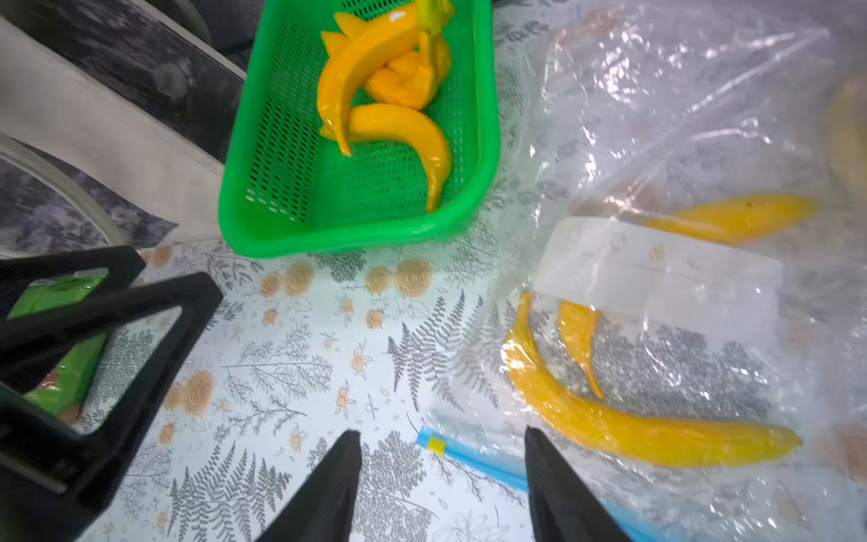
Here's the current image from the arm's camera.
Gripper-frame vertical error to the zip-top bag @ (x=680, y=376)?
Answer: down: 7.8 cm
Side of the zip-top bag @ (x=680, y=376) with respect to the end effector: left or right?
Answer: right
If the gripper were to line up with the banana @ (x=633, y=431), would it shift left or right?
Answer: right
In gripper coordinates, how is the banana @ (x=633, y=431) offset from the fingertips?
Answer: right: 13.7 cm, down: 10.1 cm, forward: 8.4 cm
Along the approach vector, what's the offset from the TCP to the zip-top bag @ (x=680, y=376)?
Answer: 11.1 cm
